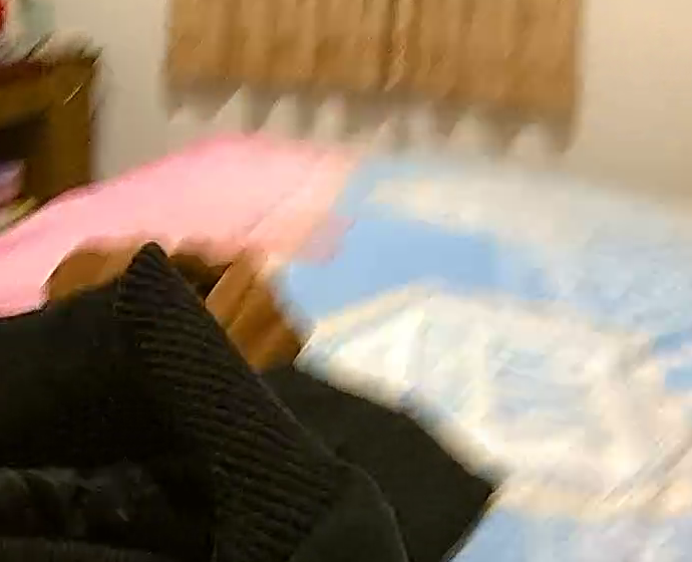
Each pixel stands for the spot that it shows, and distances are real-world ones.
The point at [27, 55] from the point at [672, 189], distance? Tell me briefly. ~2.28 m
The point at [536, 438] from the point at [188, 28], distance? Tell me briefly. ~2.08 m
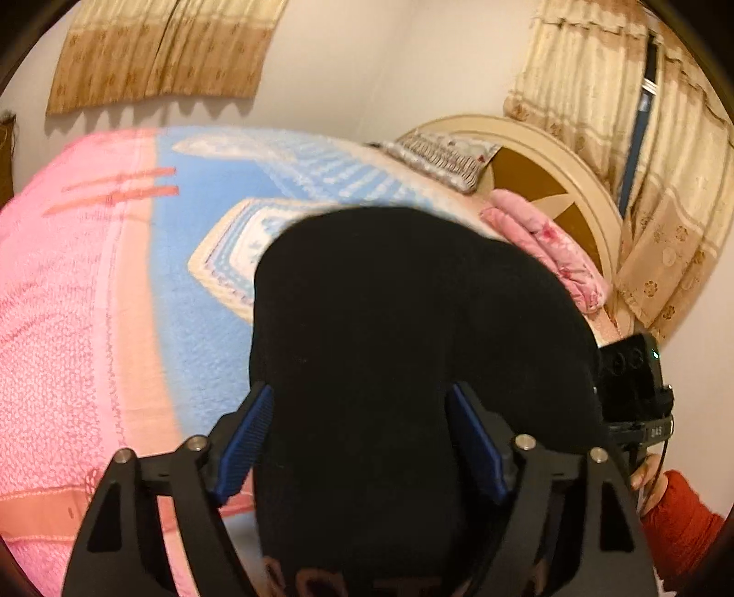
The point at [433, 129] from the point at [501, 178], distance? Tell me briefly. ~0.54 m
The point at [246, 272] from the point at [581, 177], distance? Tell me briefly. ~1.38 m
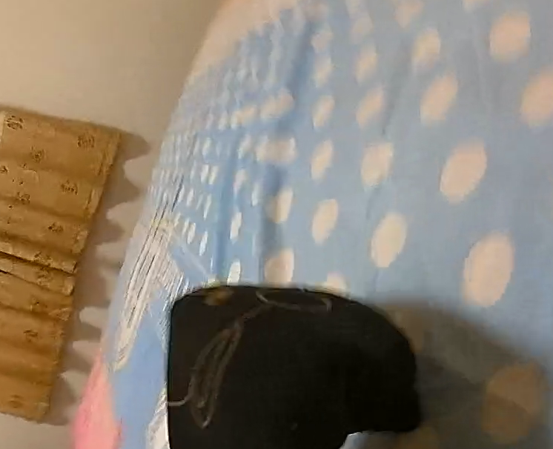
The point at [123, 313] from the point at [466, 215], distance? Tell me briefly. ~0.92 m
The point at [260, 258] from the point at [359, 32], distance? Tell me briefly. ~0.22 m
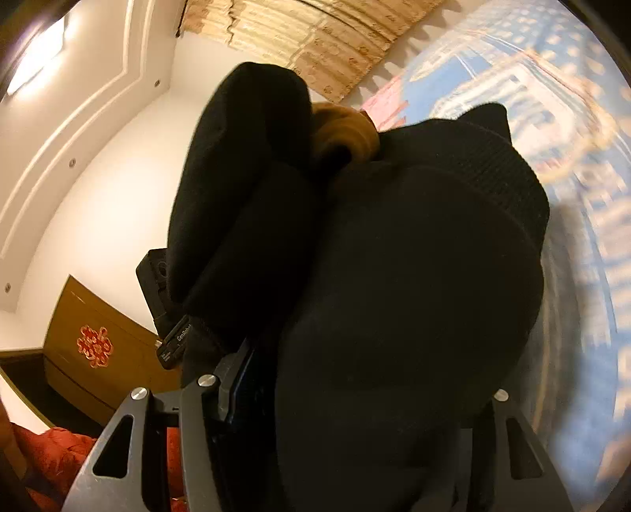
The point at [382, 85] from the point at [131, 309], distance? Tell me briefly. ~2.69 m
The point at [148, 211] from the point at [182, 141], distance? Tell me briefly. ~0.85 m
